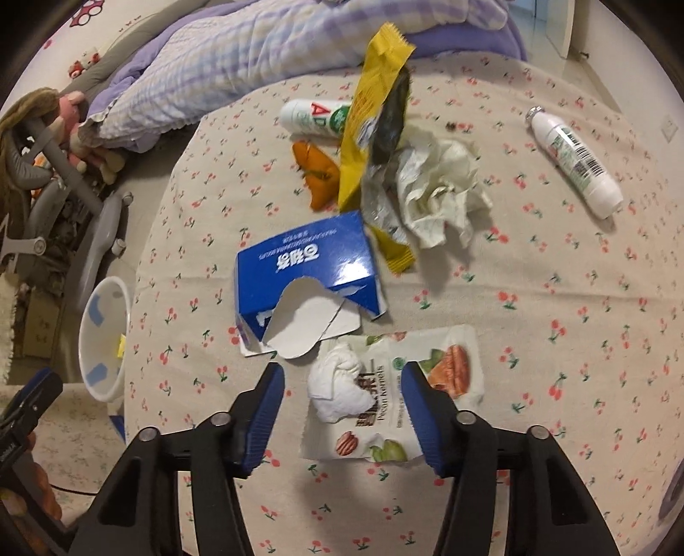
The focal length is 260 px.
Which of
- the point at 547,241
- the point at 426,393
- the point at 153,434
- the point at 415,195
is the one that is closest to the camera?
the point at 153,434

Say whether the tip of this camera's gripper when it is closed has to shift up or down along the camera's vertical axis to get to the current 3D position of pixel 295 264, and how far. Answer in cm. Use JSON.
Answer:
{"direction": "up", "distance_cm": 5.9}

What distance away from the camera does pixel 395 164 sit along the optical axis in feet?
0.428

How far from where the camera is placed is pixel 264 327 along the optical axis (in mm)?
164

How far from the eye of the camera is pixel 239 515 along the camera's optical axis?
4.3 centimetres

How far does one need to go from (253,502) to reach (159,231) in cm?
30.5

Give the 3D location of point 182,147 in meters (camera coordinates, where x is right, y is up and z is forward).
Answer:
(-0.733, 0.699, 0.880)

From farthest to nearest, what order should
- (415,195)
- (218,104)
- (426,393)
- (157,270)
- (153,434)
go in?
(218,104)
(157,270)
(415,195)
(426,393)
(153,434)

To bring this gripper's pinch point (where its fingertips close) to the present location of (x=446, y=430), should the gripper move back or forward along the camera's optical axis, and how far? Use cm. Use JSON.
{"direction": "back", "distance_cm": 5.9}

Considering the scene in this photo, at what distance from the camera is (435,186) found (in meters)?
0.128

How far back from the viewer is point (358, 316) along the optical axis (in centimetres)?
16.2

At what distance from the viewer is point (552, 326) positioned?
0.427 feet

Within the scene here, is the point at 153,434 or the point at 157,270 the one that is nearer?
the point at 153,434

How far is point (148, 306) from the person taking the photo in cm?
22.6

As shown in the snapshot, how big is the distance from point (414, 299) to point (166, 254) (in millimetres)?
252

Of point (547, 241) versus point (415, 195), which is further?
point (547, 241)

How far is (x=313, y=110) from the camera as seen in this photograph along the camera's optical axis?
185 millimetres

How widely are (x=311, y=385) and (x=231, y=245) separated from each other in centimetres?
13.7

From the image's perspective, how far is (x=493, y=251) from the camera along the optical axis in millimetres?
151

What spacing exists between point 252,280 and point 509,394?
17.7cm

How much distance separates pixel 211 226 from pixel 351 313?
158 millimetres

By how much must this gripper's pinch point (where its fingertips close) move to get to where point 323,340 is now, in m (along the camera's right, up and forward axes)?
(-0.014, 0.012, 0.034)

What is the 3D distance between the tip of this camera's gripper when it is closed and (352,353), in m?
0.015

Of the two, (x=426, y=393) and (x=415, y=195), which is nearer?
(x=426, y=393)

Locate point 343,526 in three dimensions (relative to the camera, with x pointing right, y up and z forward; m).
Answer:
(0.000, -0.147, 0.126)

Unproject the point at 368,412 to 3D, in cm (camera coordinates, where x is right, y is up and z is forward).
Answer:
(1.3, -5.9, 13.1)

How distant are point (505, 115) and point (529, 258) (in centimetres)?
16.5
